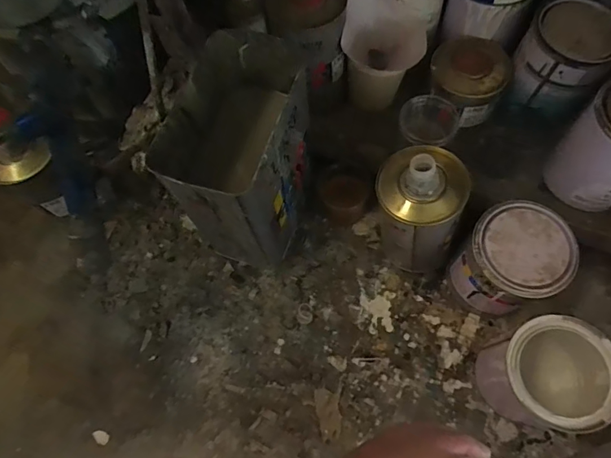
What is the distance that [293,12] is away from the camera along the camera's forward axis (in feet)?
1.688

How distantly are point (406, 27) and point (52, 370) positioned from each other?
657 mm

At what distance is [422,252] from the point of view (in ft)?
1.701

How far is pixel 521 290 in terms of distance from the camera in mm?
441

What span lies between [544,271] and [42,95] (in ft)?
1.654

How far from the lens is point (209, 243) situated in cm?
63.4

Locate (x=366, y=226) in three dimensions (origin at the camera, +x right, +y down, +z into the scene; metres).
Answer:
(0.087, -0.003, 0.614)

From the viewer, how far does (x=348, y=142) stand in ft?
2.010

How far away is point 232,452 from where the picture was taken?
529mm

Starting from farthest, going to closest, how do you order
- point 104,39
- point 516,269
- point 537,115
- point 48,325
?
point 48,325 → point 537,115 → point 516,269 → point 104,39

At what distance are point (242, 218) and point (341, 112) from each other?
301 mm

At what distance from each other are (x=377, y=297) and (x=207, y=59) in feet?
1.192

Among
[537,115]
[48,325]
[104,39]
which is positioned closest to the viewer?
[104,39]

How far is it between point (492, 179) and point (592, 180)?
113 millimetres

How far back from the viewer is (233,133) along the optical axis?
48.9cm

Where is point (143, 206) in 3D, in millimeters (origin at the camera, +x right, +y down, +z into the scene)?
(-249, -34, 662)

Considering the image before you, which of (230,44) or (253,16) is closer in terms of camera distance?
(230,44)

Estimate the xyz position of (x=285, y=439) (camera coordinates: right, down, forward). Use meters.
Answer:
(-0.024, 0.258, 0.526)

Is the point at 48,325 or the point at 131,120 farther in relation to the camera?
the point at 48,325

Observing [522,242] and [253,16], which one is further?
[253,16]

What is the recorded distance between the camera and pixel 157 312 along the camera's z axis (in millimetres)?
597

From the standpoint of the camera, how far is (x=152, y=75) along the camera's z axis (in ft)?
1.560

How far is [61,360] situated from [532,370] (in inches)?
23.68
